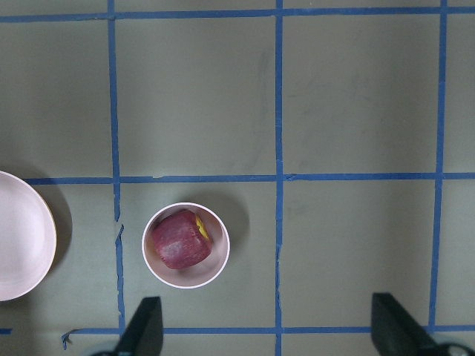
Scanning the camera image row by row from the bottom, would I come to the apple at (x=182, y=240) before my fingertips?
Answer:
No.
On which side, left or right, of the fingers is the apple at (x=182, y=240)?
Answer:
Confirmed: left.
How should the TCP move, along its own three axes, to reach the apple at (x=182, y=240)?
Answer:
Move the gripper 9.5 cm to the left, 6.3 cm down and 31.9 cm forward.
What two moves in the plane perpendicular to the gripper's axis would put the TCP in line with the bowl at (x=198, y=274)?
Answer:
The alignment correction needed for the bowl at (x=198, y=274) in the gripper's own frame is 7.6 cm to the left and 12.3 cm down.
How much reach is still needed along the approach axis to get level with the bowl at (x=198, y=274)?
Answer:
About 34.6 cm, forward only.
